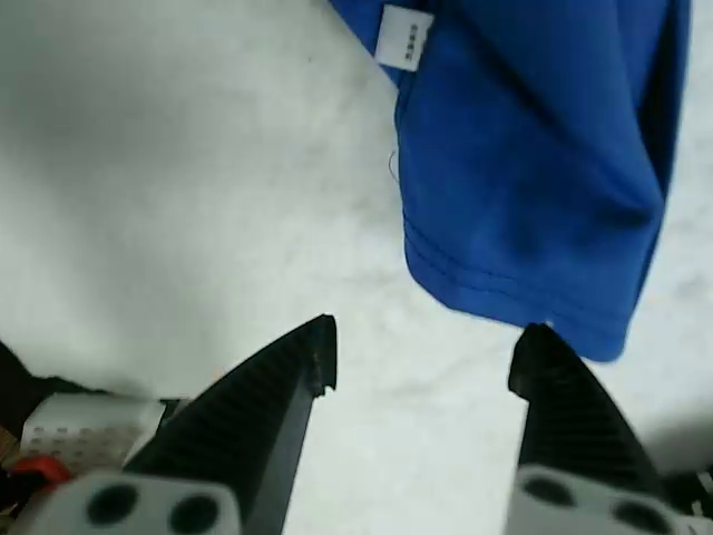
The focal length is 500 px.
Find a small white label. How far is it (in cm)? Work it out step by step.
Position in the image: (404, 28)
Endpoints: (378, 33), (424, 43)
Apparent size = sqrt((424 - 378)^2 + (43 - 33)^2) = 47 px
True size: about 1.3 cm
Distance from the camera = focal length * true size / apparent size = 500 * 1.3 / 47 = 13.8 cm
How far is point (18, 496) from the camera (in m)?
0.219
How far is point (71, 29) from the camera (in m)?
0.147
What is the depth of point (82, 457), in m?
0.220
